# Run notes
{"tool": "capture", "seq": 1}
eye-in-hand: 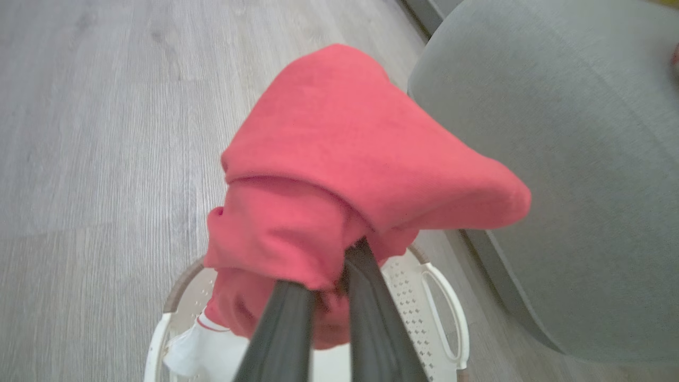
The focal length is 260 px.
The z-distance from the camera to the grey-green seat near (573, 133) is 288 millimetres.
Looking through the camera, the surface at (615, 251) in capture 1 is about 265 millimetres away.
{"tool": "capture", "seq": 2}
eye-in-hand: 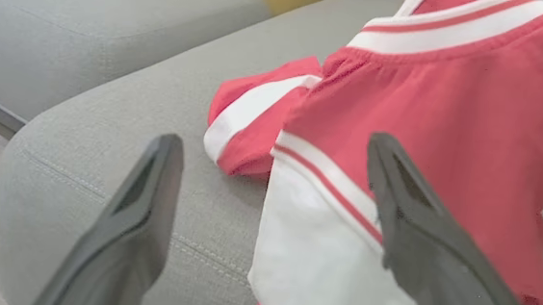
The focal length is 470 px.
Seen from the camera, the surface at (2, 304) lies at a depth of 736 millimetres.
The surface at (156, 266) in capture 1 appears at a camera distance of 385 millimetres.
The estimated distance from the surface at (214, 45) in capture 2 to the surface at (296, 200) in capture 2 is 572 millimetres.
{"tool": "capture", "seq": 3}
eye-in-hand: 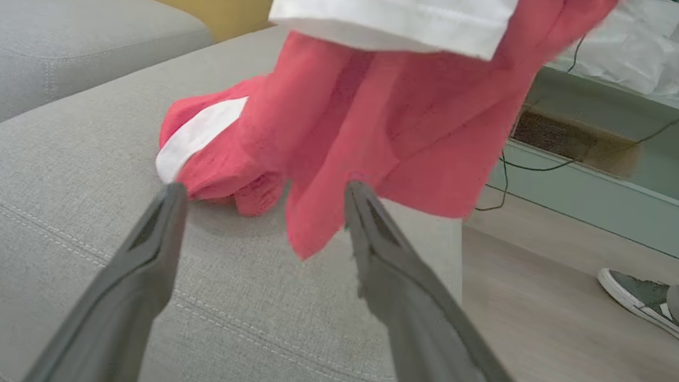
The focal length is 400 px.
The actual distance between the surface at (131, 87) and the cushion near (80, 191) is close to 243 millimetres.
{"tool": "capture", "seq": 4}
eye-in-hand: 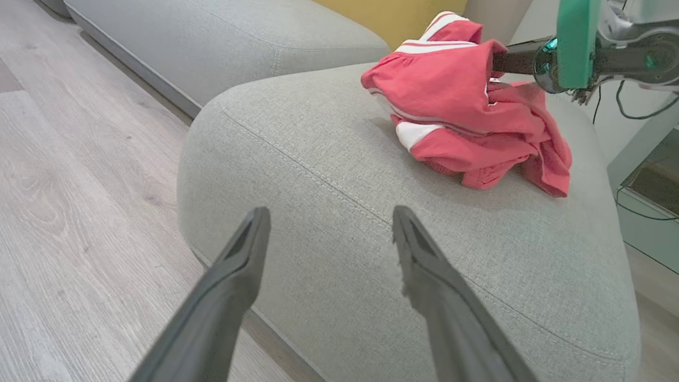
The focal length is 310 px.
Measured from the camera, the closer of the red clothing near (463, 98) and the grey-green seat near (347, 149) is the red clothing.
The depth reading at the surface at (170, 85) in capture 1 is 550 millimetres.
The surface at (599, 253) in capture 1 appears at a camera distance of 276 millimetres.
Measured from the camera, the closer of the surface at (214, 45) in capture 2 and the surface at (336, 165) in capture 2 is the surface at (336, 165) in capture 2.
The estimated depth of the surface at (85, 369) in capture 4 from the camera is 408 millimetres.
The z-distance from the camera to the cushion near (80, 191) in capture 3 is 345 millimetres.
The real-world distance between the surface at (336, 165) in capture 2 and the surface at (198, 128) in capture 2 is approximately 314 millimetres.
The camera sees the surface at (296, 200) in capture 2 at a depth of 246 millimetres.
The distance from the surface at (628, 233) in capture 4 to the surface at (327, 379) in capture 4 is 1334 millimetres.
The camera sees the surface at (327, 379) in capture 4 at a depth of 375 millimetres.
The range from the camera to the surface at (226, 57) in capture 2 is 724 millimetres.
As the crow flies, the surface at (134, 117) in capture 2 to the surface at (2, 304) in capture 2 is 408 millimetres.
